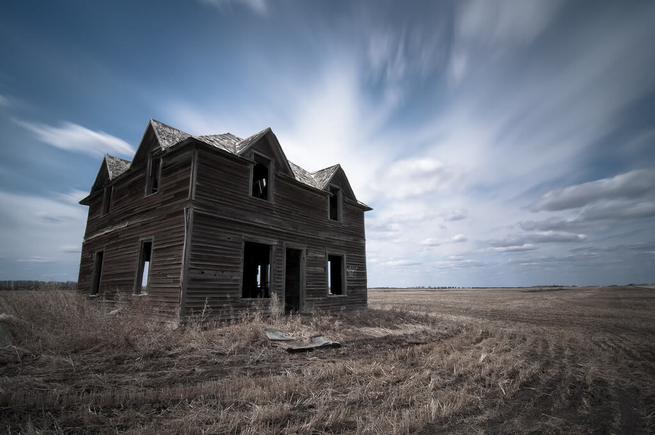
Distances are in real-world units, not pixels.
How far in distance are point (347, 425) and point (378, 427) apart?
37 centimetres

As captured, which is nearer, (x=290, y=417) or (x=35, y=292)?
(x=290, y=417)

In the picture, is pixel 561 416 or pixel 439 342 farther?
pixel 439 342

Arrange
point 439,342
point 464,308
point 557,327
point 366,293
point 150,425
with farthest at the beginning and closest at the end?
point 464,308 → point 366,293 → point 557,327 → point 439,342 → point 150,425

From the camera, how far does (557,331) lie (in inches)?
468

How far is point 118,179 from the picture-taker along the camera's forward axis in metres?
14.2

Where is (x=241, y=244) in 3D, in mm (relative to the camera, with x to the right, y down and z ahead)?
(-3261, 1006, 11281)

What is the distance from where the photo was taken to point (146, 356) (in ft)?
21.2

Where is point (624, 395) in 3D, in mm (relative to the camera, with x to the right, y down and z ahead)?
(5035, 3019, 5043)

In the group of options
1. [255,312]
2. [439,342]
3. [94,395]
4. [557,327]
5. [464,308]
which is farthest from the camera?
[464,308]

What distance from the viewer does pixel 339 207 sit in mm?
16922

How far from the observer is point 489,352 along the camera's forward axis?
7867 millimetres

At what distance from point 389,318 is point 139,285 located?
1053 cm

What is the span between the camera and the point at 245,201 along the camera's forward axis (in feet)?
38.5

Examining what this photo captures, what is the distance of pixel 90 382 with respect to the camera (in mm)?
4668

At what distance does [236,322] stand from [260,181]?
8.42m

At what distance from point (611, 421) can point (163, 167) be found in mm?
13667

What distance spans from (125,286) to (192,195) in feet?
17.6

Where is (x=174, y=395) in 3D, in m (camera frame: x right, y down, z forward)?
(-2.19, 2.55, 4.25)

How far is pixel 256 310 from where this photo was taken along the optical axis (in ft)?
37.0

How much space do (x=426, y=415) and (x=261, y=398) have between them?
87.8 inches

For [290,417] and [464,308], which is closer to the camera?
[290,417]

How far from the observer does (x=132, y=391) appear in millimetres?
4355
